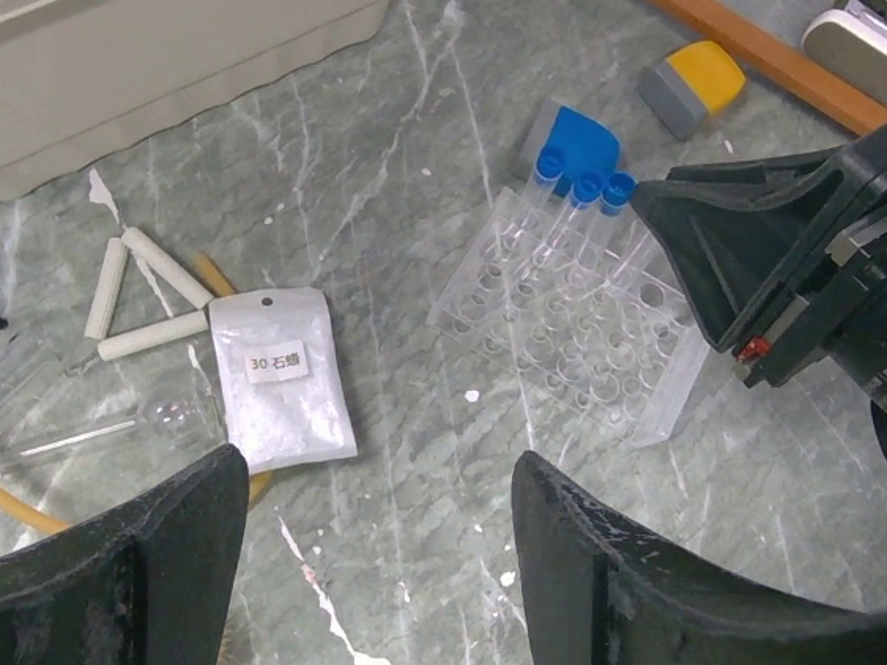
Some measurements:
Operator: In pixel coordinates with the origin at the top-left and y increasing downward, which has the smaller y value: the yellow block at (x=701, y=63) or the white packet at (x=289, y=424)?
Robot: The yellow block.
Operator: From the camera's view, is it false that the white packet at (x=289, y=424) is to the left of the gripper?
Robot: No.
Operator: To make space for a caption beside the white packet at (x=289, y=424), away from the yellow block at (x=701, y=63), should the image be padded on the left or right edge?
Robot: Left.
